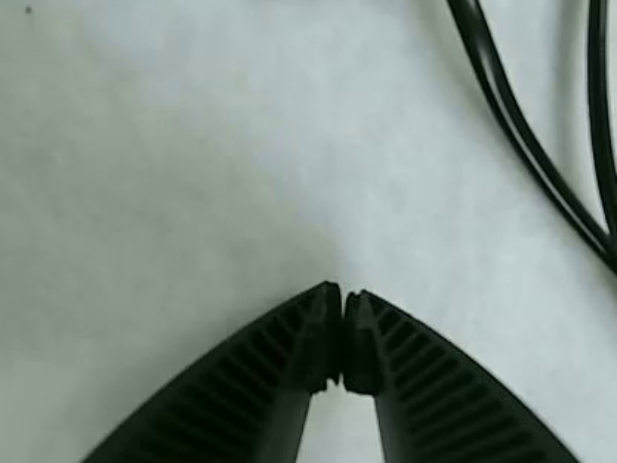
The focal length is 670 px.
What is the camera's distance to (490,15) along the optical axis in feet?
0.424

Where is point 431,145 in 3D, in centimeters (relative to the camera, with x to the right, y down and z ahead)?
(2.4, -1.7, 13.1)

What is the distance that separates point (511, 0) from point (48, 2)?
0.086 m

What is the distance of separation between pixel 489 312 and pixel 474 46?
5.5cm

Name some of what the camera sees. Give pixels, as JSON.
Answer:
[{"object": "black cord", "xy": [526, 136]}]

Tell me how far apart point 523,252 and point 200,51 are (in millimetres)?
76

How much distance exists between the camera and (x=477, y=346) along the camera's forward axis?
0.140 meters

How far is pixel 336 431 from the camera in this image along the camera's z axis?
0.140 metres

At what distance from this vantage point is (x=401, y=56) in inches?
5.05

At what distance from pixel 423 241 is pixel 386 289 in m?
0.012

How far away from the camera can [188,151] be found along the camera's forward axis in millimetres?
129

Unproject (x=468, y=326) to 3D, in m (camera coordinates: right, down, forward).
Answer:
(0.034, 0.020, 0.138)

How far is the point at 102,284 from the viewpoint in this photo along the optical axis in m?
0.132

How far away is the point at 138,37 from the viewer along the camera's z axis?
0.125 metres

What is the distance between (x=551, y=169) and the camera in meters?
0.131
